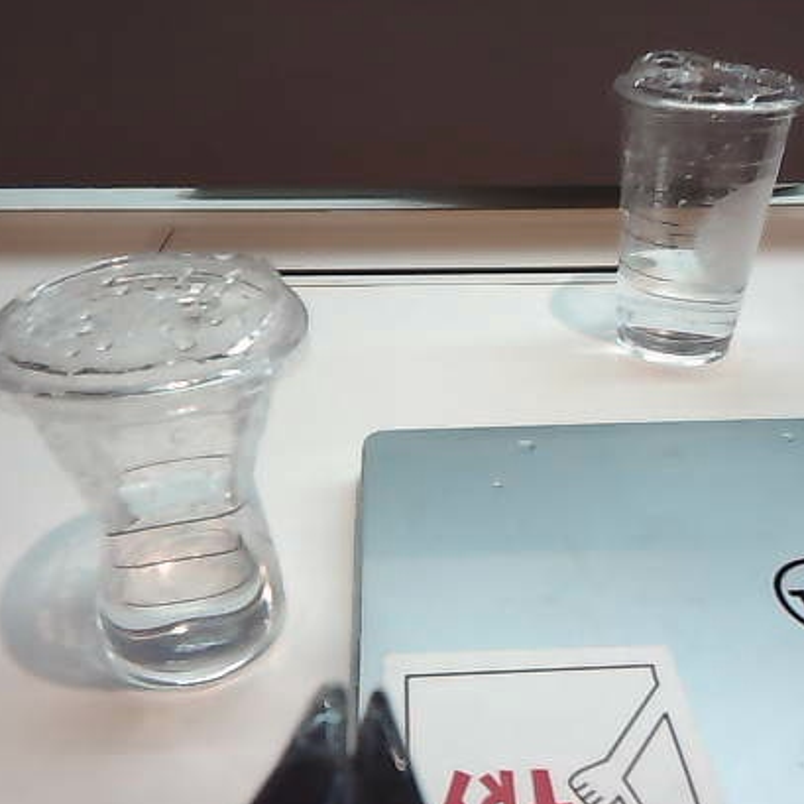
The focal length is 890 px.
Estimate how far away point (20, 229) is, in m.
0.675
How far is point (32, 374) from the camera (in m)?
0.233
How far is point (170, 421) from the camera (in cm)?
23.9
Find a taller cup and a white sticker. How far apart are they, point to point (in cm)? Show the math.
Taller cup: pixel (698, 207), depth ≈ 45.0 cm
White sticker: pixel (553, 746), depth ≈ 25.3 cm
Offset across the image ≈ 21.1 cm
Depth offset = 45.0 − 25.3 = 19.7 cm
Total distance = √(offset across the image² + depth offset²) = √(21.1² + 19.7²) = 28.9 cm
